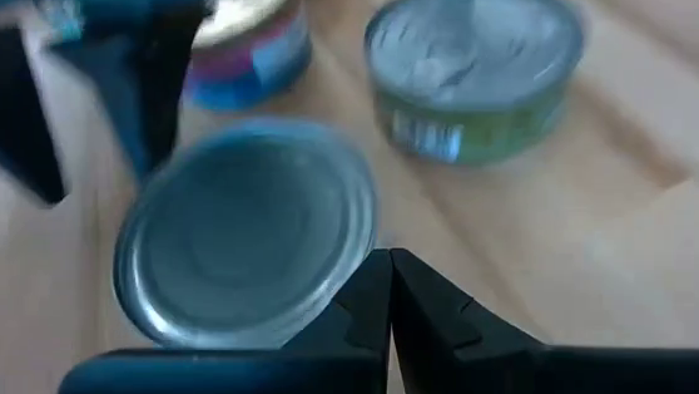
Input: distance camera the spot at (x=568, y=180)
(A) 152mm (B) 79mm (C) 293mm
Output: (A)
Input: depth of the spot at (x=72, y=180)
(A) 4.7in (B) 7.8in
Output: (B)
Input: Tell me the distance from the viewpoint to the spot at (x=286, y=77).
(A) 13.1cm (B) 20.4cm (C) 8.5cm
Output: (B)
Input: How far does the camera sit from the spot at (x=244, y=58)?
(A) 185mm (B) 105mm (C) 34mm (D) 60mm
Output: (A)
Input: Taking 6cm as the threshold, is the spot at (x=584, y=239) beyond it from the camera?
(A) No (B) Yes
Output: (B)
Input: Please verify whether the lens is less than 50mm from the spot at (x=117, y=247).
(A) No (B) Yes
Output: (A)
